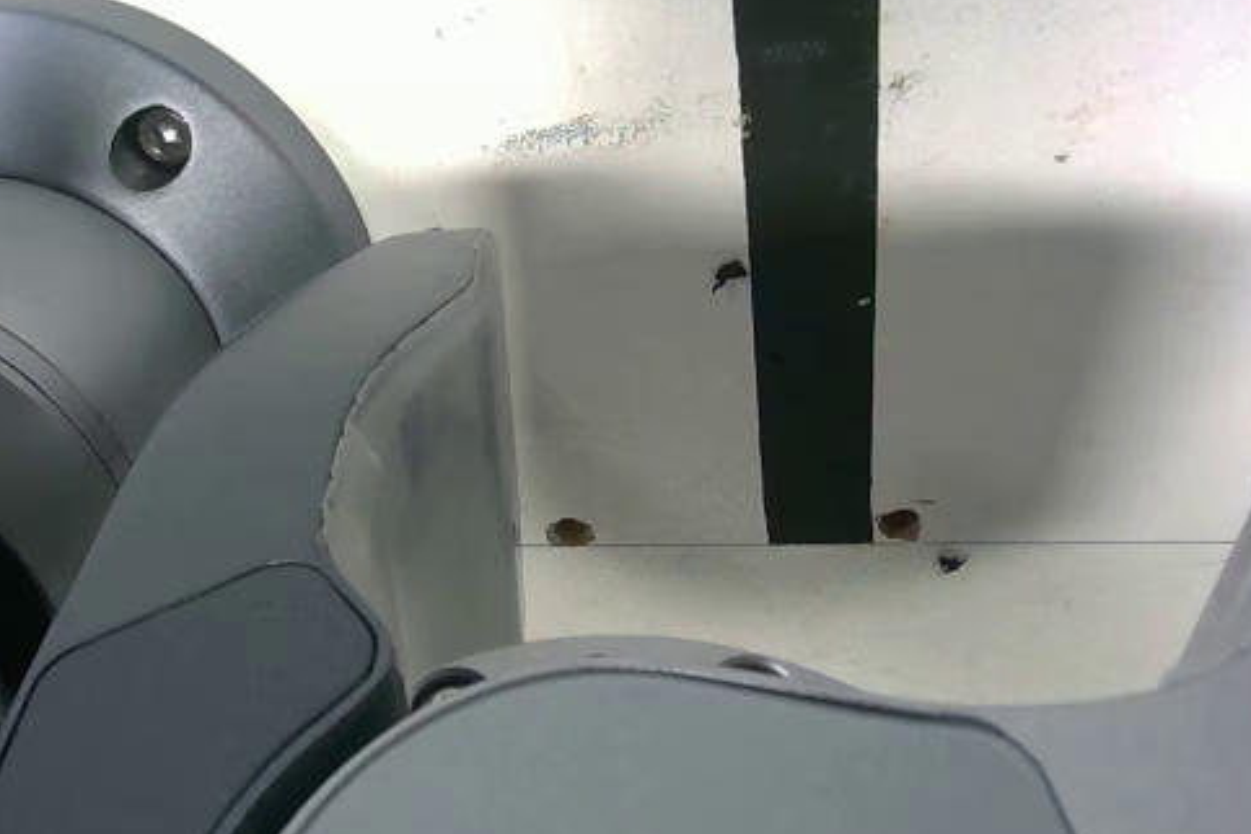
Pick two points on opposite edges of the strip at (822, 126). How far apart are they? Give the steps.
True size ≈ 2.0 cm
Opposite edges: (742, 126), (876, 126)
Size in pixels = 876 − 742 = 134 px
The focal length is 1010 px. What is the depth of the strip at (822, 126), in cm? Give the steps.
Distance from the camera = focal length × true size / size in pixels = 1010 × 2.0 / 134 = 15.1 cm
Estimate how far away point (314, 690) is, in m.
0.07
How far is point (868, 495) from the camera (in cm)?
19.4
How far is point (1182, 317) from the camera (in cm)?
16.2
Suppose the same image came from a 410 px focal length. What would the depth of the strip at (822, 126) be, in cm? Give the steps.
Distance from the camera = focal length × true size / size in pixels = 410 × 2.0 / 134 = 6.1 cm
